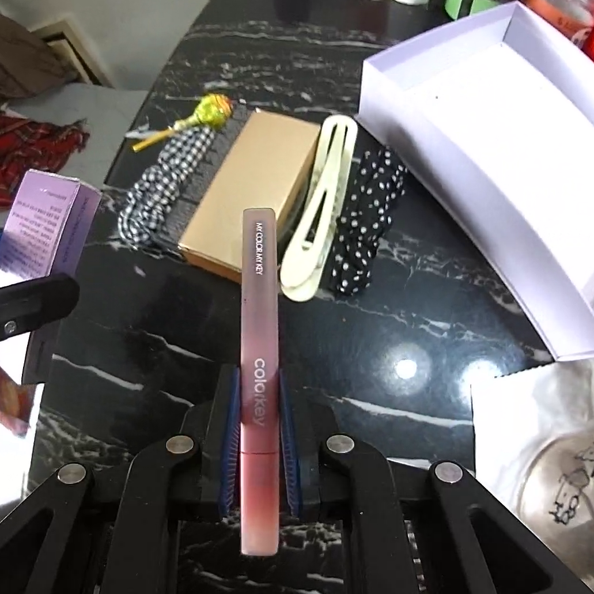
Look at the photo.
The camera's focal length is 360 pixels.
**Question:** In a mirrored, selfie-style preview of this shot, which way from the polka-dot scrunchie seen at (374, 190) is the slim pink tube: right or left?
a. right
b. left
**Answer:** a

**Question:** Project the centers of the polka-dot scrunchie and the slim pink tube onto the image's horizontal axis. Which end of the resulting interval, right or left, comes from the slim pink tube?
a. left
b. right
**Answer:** a

